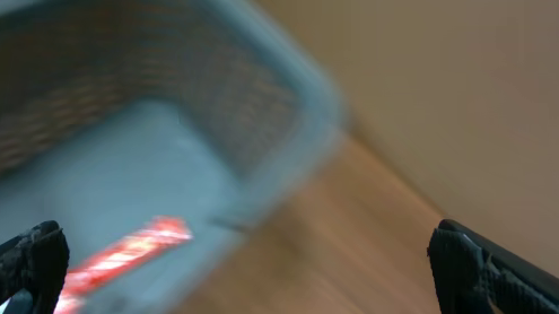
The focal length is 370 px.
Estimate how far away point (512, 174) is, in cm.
52.9
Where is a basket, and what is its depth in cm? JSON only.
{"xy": [110, 101], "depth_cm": 55.9}
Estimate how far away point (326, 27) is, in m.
0.60
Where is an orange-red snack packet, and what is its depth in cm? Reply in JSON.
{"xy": [165, 234], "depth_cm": 50.1}
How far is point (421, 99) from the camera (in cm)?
55.9
